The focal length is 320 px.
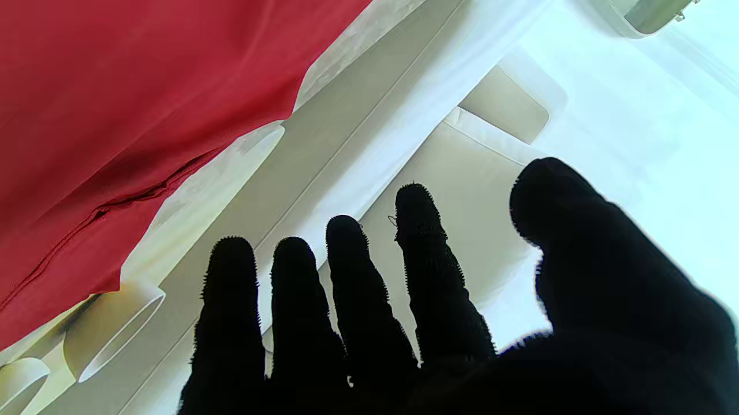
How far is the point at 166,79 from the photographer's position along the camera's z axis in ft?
0.65

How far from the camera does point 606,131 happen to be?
0.52 metres

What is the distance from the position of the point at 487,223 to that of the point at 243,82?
0.35 meters

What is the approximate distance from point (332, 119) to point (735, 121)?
27.91 inches

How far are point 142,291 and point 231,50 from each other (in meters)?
0.31

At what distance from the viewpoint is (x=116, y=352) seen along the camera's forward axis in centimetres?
35.9

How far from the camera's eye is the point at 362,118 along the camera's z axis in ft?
1.41

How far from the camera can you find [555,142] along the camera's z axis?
50.3cm

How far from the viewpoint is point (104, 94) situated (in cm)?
17.1

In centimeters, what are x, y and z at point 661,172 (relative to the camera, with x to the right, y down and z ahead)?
(48.9, -5.8, 52.5)

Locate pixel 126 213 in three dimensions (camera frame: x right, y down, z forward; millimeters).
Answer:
(-223, 6, 284)

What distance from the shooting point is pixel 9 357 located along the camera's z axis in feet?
1.11

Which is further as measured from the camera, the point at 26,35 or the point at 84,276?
the point at 84,276

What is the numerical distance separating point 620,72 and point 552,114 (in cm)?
14.8

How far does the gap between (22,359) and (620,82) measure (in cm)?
91.4

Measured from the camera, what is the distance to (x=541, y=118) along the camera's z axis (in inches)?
19.61

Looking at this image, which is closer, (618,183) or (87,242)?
(87,242)

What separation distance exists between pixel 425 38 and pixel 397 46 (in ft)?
0.14

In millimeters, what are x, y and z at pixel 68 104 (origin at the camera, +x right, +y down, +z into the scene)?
(-155, -53, 159)

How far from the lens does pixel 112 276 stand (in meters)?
0.37

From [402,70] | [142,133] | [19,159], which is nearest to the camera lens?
[19,159]

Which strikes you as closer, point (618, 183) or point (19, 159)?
point (19, 159)

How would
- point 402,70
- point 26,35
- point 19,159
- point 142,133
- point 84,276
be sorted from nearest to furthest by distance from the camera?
point 26,35, point 19,159, point 142,133, point 84,276, point 402,70
